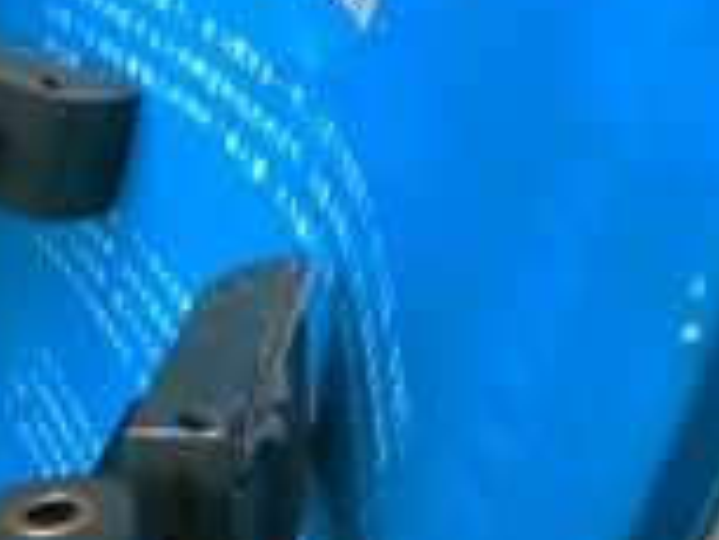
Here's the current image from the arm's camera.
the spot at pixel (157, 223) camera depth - 146 millimeters
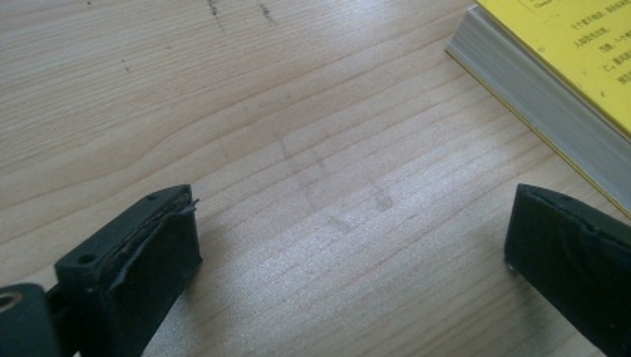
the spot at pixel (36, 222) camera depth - 104 millimeters
